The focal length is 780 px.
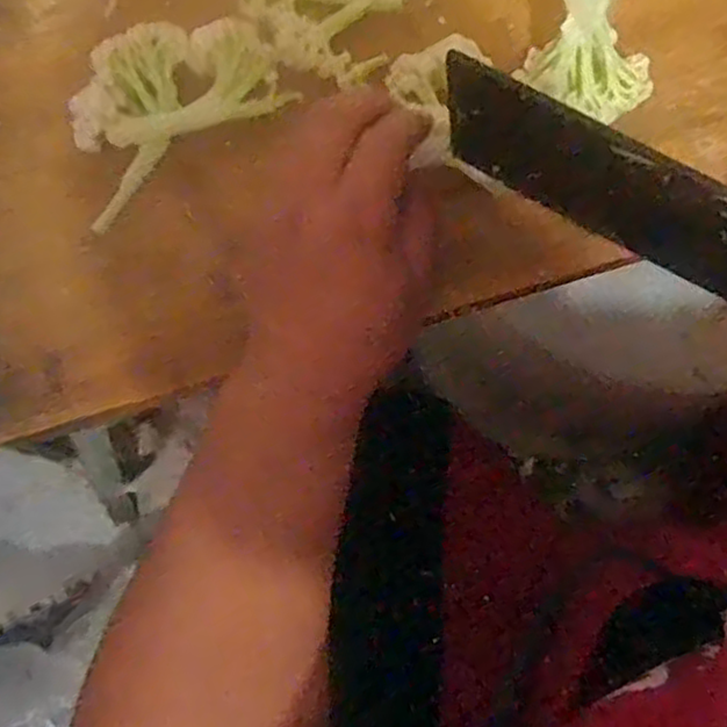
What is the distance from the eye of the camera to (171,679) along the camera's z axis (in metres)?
0.310

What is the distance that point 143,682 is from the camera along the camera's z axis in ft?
0.999

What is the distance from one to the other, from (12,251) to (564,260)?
0.289 m

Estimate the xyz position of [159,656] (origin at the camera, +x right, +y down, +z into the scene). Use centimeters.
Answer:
(-7.8, 11.2, 31.2)

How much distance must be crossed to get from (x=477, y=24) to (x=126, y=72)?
198 millimetres

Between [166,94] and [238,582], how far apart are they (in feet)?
0.822

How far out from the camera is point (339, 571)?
35.7 cm

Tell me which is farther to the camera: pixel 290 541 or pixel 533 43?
pixel 533 43

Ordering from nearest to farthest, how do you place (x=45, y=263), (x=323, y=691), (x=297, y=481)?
(x=323, y=691)
(x=297, y=481)
(x=45, y=263)

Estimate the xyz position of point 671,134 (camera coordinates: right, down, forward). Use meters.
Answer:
(0.170, -0.126, 0.415)

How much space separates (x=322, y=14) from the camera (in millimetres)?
434

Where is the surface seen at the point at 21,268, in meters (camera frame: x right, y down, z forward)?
(-0.176, -0.049, 0.411)

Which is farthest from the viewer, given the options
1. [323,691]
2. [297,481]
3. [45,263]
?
[45,263]

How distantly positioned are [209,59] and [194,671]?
291 mm

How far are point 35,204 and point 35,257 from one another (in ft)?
0.094

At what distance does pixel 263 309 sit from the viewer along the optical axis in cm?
39.1

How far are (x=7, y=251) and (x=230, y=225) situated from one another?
0.385ft

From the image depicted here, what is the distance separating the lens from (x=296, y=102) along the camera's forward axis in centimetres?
42.2

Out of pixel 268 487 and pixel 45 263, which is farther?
pixel 45 263

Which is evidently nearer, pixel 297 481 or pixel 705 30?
pixel 297 481

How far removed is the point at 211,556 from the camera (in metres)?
0.343

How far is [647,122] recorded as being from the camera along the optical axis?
0.416 meters

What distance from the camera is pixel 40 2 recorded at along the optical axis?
44.4cm
